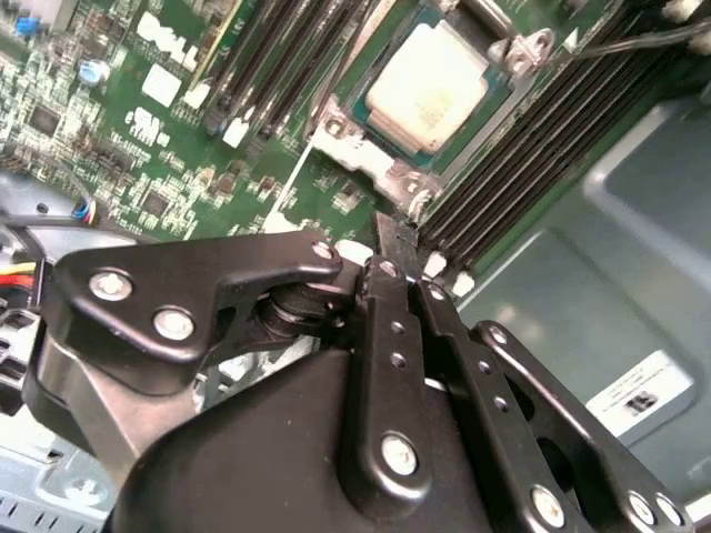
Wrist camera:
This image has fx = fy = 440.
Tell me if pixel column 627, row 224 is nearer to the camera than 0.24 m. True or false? True.
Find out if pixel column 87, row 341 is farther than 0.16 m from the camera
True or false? False.
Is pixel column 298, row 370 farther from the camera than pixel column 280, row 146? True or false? False.
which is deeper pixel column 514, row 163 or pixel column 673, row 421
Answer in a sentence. Pixel column 514, row 163 lies farther out.
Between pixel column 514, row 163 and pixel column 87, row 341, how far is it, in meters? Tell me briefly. Around 0.200 m, point to point.
